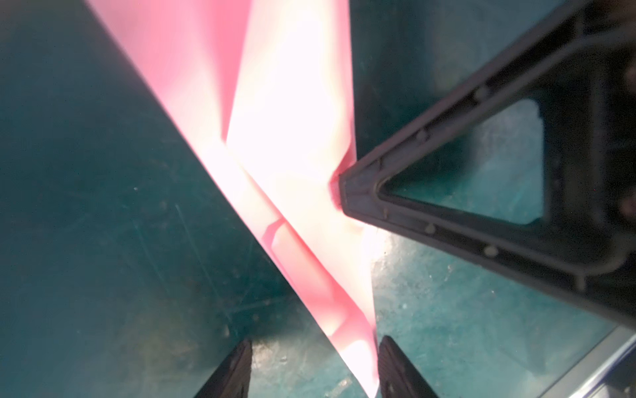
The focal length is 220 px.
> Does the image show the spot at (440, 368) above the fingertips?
No.
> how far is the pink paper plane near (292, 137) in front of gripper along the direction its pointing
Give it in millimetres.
Around 23 mm to go.
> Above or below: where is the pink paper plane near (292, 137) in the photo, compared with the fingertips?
The pink paper plane near (292, 137) appears above the fingertips in the photo.
